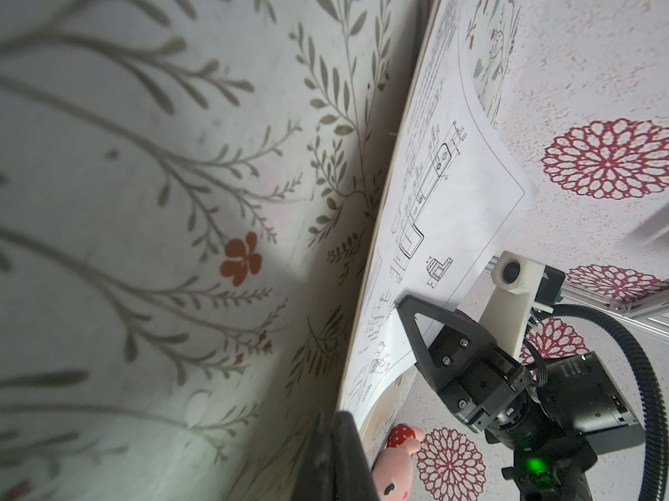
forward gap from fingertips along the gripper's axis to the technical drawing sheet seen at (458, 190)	15.1 centimeters
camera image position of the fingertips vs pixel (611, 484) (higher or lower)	higher
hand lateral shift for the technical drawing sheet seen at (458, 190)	9.2 centimeters right
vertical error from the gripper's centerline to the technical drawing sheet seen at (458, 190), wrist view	3.4 centimeters up
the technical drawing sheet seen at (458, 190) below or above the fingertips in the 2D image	above
